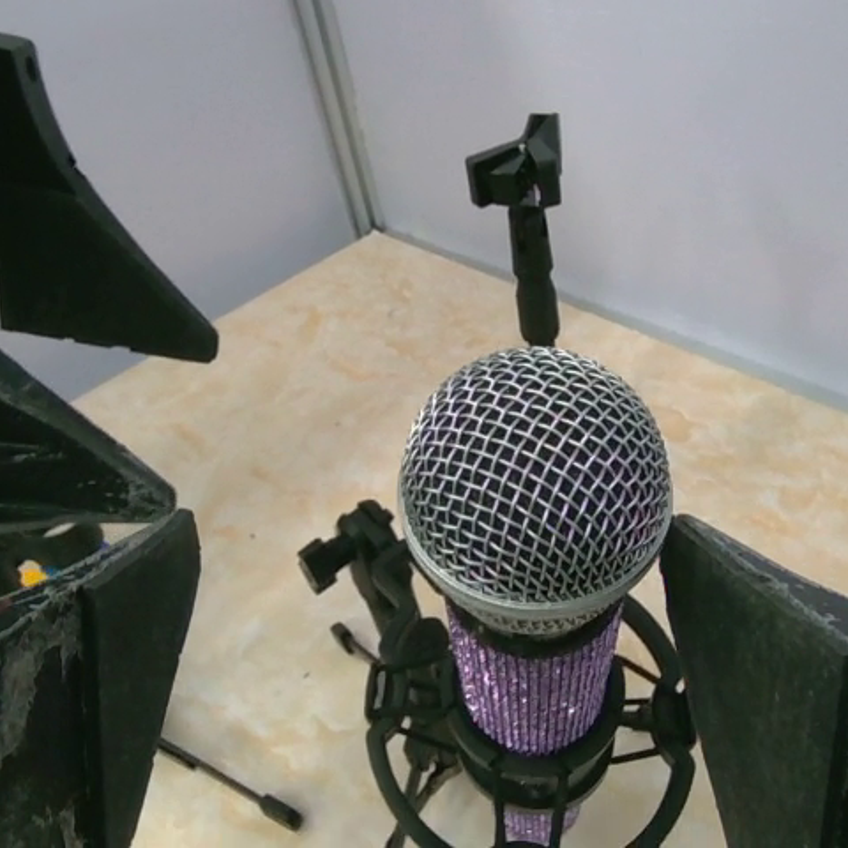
What distance lies between the purple microphone and the tips of the gripper?
a) 82 millimetres b) 27 millimetres c) 47 millimetres
-> b)
